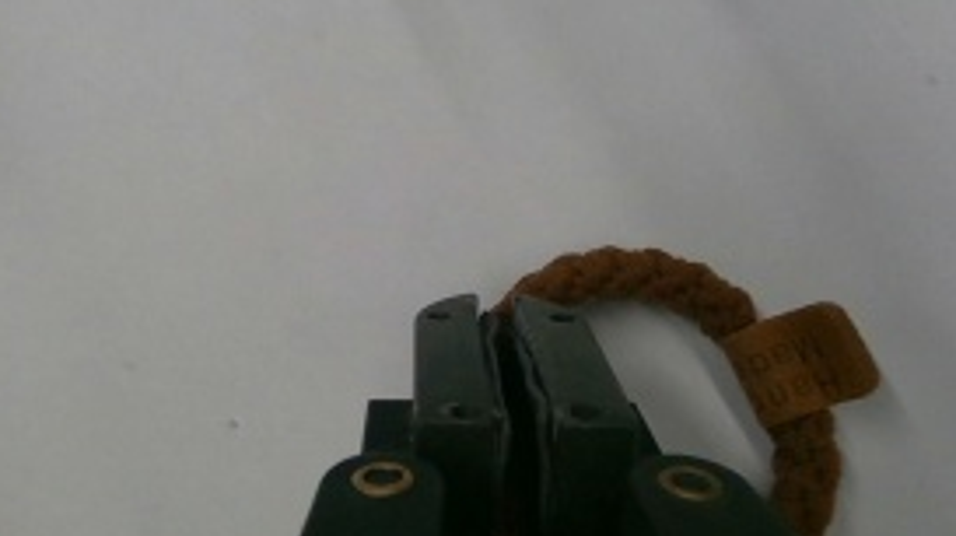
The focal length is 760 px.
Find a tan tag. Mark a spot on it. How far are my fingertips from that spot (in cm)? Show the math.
Where the fingertips would meet: pixel (475, 345), depth ≈ 11.2 cm
Tan tag: pixel (803, 362), depth ≈ 8.9 cm
Forward = object depth - fingertip depth = 8.9 - 11.2 = -2.3 cm
Right of the fingertips ≈ 3.7 cm
Down from the fingertips ≈ 0.1 cm
Total distance = √(forward² + right² + down²) = √((-2.3)² + 3.7² + 0.1²) = 4.4 cm
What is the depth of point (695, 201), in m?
0.123
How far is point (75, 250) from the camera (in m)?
0.141
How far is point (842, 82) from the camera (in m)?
0.124
